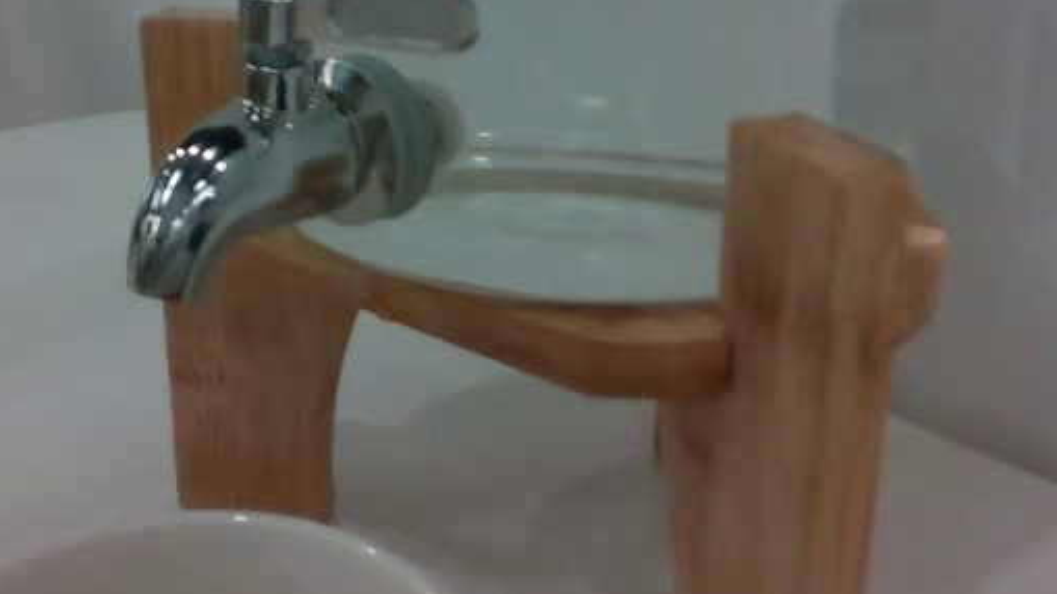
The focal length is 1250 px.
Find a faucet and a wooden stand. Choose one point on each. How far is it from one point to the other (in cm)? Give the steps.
Faucet: at (339, 140), depth ~ 24.0 cm
Wooden stand: at (769, 374), depth ~ 22.7 cm
Gap in the image plane ~ 8.9 cm
Depth gap = 24.0 - 22.7 = 1.3 cm
Straight-line distance = sqrt(gap in the image plane**2 + depth gap**2) = sqrt(8.9**2 + 1.3**2) = 9.0 cm
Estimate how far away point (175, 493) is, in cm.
37.9
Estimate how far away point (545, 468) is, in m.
0.391
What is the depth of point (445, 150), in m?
0.250
